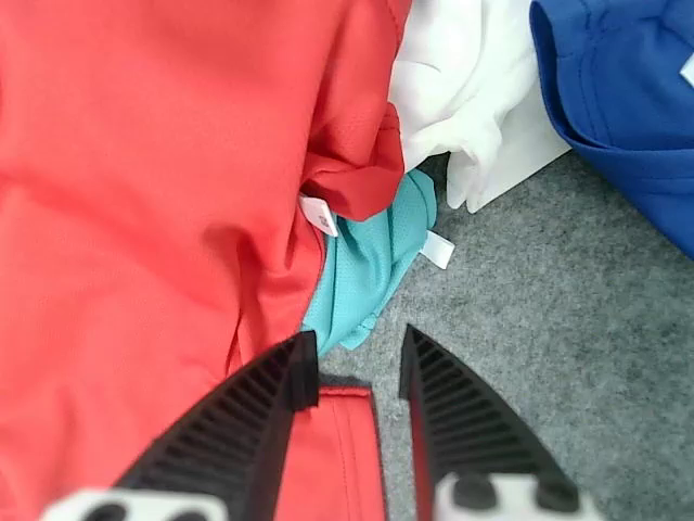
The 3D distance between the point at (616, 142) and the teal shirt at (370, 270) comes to 4.1 in.
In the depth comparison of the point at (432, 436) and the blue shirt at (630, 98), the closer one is the point at (432, 436).
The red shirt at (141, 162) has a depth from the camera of 5.1 in.
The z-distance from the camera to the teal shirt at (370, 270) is 7.6 in.
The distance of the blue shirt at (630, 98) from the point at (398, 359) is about 5.5 in.
